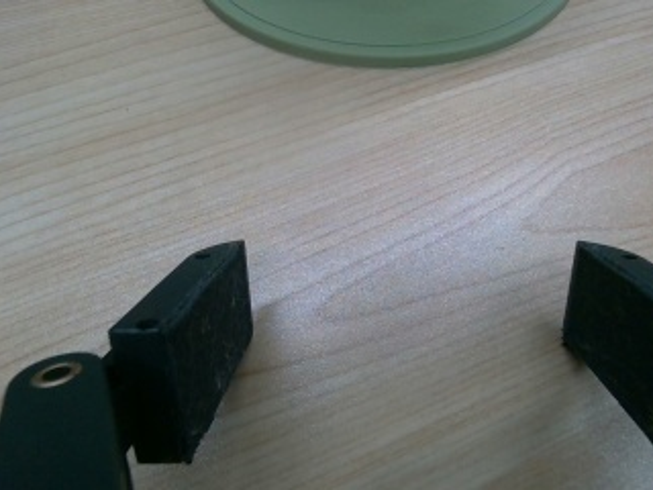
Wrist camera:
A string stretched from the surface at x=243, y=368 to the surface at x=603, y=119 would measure 127 mm.
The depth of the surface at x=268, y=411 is 97 mm.
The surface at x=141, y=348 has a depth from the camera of 62 mm.
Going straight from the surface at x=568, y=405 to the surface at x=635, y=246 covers 48 mm.
